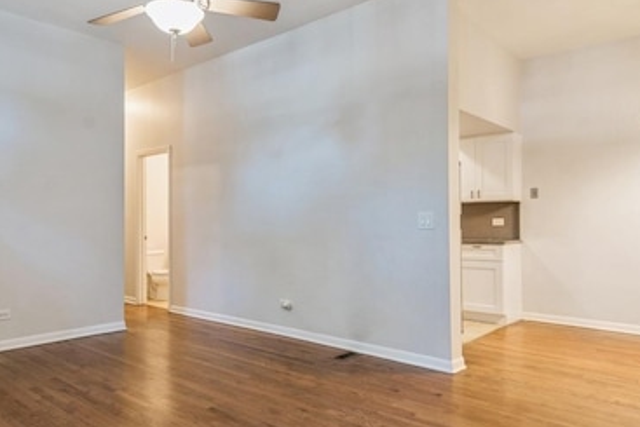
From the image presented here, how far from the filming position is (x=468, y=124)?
5695 mm

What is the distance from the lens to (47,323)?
4.42 m

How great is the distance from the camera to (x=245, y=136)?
540cm

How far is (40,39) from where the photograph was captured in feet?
14.5

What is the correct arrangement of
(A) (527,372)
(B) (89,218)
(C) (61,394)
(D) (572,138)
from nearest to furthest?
(C) (61,394), (A) (527,372), (B) (89,218), (D) (572,138)

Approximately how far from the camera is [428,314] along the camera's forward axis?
4073 millimetres

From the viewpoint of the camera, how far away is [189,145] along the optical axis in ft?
19.6

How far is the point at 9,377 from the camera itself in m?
3.38

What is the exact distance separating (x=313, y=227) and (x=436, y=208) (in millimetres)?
1277

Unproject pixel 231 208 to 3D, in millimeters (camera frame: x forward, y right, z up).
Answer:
(5525, -1046, 54)

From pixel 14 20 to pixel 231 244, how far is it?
309cm

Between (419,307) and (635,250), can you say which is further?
(635,250)

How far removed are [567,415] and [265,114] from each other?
3.69 meters

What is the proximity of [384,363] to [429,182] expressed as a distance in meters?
1.52

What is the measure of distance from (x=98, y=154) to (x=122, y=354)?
2.12 meters

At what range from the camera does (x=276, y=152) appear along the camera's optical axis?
513 cm

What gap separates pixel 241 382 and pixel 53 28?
12.5 ft

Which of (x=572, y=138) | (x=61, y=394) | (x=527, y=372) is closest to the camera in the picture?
(x=61, y=394)

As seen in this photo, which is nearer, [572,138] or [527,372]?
[527,372]

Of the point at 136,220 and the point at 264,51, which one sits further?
the point at 136,220

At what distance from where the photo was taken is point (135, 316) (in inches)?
230

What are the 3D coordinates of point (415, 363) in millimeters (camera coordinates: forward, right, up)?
(4116, 740, -1220)

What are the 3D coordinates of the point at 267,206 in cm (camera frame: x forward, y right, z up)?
(520, -59, 7)
